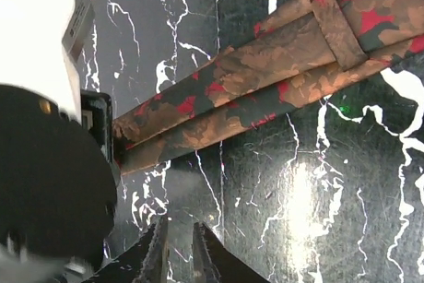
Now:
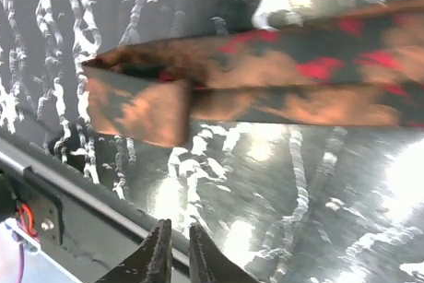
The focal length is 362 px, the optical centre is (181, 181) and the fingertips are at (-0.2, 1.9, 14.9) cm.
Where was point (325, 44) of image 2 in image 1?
[187, 90]
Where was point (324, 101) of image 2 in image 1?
[202, 127]
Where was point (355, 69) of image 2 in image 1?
[208, 99]
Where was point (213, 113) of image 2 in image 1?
[148, 162]
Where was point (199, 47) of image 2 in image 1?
[126, 117]
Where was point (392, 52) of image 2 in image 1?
[219, 81]
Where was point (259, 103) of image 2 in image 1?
[169, 143]
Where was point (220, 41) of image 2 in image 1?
[135, 109]
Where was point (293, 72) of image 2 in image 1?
[176, 113]
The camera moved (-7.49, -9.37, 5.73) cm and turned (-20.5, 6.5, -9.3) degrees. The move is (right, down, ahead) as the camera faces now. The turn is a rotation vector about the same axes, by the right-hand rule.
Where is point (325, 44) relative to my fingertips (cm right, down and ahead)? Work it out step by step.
In image 1: (187, 90)
Lens distortion: small
With the camera's turn undone = (187, 90) rotated by (20.5, -6.5, 9.3) degrees = (172, -70)
Disparity in x = 172 − 325 = -153 px
Pixels from centre = 172 − 181 = -9 px
Depth = (focal length × move right − pixels from centre × move ahead) / disparity = (362 × (-7.49) − (-9) × 5.73) / (-153) = (-2711.38 − (-51.57)) / (-153) = -2659.81 / (-153) = 17.4 cm
Right of the camera = (x − centre x) × depth / focal length = (325 − 181) × 17.4 / 362 = 6.9 cm
Down from the camera = (y − centre y) × depth / focal length = (44 − 181) × 17.4 / 362 = -6.6 cm
From the fingertips = (right, down, depth) − fingertips = (6.9, -6.6, 17.4) − (-0.2, 1.9, 14.9) = (7.1, -8.5, 2.5) cm
Would the fingertips close on that exact spot? no
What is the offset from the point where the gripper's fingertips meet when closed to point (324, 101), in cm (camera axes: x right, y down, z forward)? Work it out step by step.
In image 1: (202, 127)
Lens distortion: small
With the camera's turn undone = (202, 127) rotated by (20.5, -6.5, 9.3) degrees = (182, -17)
Disparity in x = 182 − 324 = -142 px
Pixels from centre = 182 − 181 = 1 px
Depth = (focal length × move right − pixels from centre × move ahead) / disparity = (362 × (-7.49) − 1 × 5.73) / (-142) = (-2711.38 − 5.73) / (-142) = -2717.11 / (-142) = 19.1 cm
Right of the camera = (x − centre x) × depth / focal length = (324 − 181) × 19.1 / 362 = 7.5 cm
Down from the camera = (y − centre y) × depth / focal length = (101 − 181) × 19.1 / 362 = -4.2 cm
From the fingertips = (right, down, depth) − fingertips = (7.5, -4.2, 19.1) − (-0.2, 1.9, 14.9) = (7.7, -6.1, 4.2) cm
Would the fingertips close on that exact spot? no
